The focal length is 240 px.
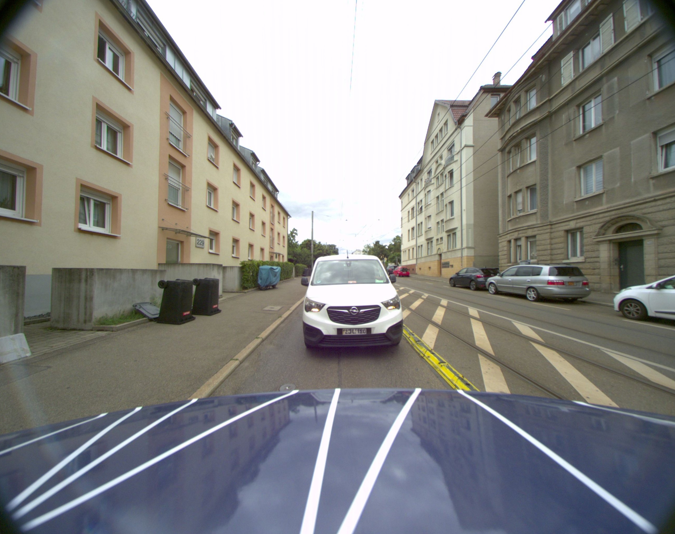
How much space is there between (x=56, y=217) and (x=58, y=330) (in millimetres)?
3432

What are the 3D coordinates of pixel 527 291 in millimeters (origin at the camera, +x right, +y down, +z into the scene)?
(8309, 1073, 10358)

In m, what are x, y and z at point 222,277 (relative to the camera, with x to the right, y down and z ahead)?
(-5.53, 0.48, 11.46)

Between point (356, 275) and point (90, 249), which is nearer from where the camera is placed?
point (356, 275)

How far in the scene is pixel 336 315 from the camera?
145 inches

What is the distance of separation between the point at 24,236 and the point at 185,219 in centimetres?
602

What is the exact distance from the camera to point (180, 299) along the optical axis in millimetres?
5613

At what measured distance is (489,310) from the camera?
872 cm

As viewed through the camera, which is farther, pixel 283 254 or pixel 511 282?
pixel 283 254

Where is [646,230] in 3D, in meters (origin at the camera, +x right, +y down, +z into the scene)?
(12.54, -1.47, 9.62)

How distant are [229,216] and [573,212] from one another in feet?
65.7

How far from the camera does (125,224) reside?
27.0 feet

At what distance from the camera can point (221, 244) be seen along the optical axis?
14.8 metres

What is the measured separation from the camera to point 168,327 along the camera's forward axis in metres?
5.49

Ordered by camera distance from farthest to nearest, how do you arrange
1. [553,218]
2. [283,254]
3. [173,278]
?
[283,254] → [553,218] → [173,278]

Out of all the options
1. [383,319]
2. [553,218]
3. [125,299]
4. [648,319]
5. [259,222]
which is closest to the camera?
[383,319]

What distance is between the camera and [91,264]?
7132mm

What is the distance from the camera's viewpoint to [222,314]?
7508mm

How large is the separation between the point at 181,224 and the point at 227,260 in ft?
15.9

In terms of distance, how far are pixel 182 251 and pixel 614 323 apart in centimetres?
1606

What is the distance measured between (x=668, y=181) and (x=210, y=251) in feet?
68.9

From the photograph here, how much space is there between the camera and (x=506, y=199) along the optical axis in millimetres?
17544

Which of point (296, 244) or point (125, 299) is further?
point (296, 244)
